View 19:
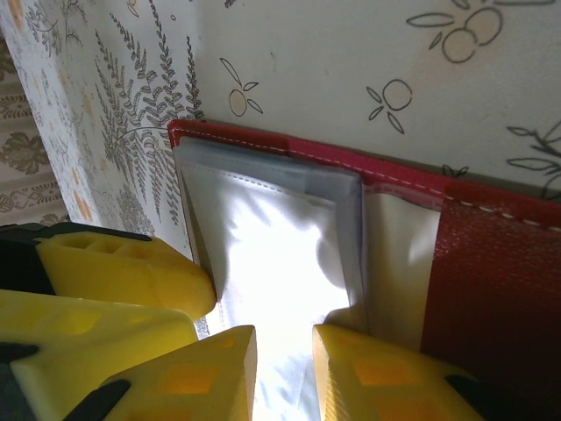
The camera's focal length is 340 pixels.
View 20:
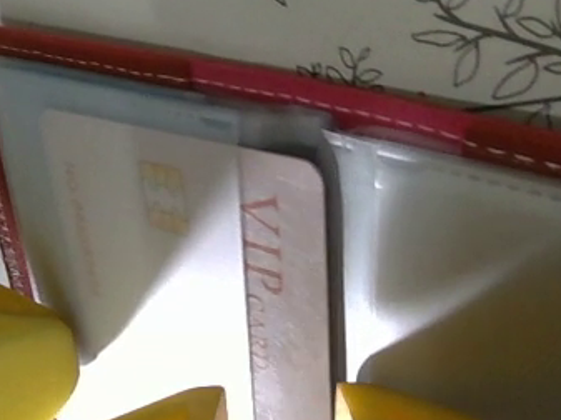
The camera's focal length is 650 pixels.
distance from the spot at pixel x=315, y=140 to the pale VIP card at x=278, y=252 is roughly 2 centimeters
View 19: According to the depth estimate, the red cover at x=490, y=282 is 6 centimeters from the camera.
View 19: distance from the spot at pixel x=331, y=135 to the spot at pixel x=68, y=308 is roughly 8 centimeters
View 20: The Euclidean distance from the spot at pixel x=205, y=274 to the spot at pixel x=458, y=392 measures 4 centimeters.
